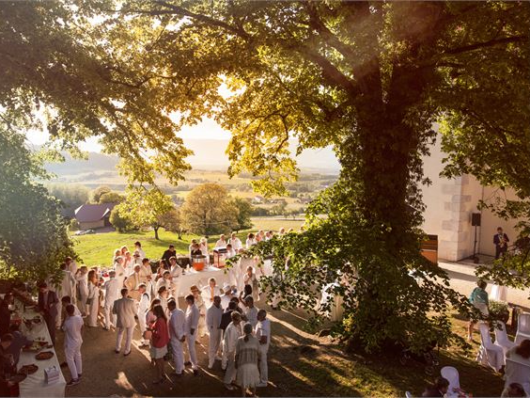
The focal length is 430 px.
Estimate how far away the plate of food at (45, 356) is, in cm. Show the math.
Opposite edges: (35, 356), (54, 354)
Real span ≈ 37.6 cm
Apparent span = √((54 - 35)² + (356 - 354)²) = 19 px
Distance = focal length × real span / apparent span = 430 × 37.6 / 19 = 850.9 cm
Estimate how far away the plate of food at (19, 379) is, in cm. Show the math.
Opposite edges: (10, 378), (26, 377)
Real span ≈ 27.9 cm
Apparent span = √((26 - 10)² + (378 - 377)²) = 16 px
Distance = focal length × real span / apparent span = 430 × 27.9 / 16 = 749.8 cm
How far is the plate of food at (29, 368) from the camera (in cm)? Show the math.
Opposite edges: (18, 371), (38, 367)
Real span ≈ 37.9 cm
Apparent span = √((38 - 18)² + (371 - 367)²) = 20 px
Distance = focal length × real span / apparent span = 430 × 37.9 / 20 = 814.9 cm
